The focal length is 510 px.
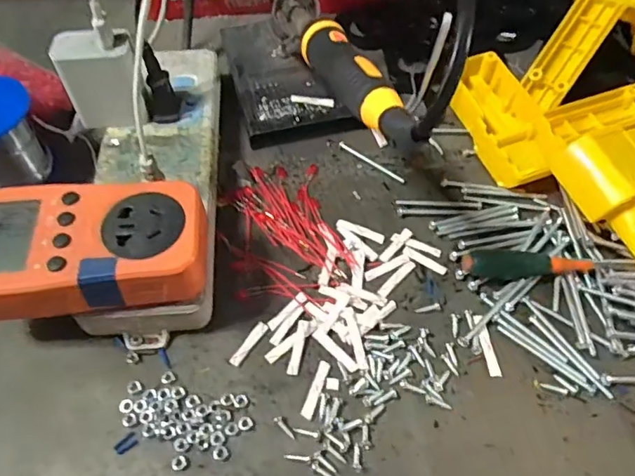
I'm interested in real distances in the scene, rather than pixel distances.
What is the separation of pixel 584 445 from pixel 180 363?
217 millimetres

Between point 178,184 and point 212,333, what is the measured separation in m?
0.09

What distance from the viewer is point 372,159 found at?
0.37 meters

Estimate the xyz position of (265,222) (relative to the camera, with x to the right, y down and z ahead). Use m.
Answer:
(-0.035, -0.010, 0.338)

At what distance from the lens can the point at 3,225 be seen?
256mm

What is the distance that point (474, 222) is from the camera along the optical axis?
0.34m

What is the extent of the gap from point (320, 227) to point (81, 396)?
0.17 m

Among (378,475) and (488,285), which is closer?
(378,475)

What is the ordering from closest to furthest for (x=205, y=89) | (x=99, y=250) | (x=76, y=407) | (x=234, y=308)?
(x=99, y=250), (x=76, y=407), (x=234, y=308), (x=205, y=89)

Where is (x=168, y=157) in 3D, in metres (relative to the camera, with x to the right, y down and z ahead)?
(-0.097, -0.053, 0.331)

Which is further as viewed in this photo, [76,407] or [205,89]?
[205,89]

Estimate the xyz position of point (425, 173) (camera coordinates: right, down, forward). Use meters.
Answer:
(0.078, -0.047, 0.375)

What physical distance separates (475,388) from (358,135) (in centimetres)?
20.0

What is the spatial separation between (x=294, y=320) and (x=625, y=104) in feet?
0.96

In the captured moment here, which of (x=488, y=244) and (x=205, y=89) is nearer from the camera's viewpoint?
(x=488, y=244)

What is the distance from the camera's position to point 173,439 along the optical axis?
0.26 meters

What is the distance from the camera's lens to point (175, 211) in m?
0.26

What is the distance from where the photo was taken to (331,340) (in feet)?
0.96

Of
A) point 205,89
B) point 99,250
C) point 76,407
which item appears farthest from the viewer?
point 205,89

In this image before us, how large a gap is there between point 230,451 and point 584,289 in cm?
22.6

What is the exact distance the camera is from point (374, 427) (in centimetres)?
26.8

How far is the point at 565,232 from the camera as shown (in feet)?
1.10

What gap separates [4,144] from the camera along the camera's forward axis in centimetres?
33.1
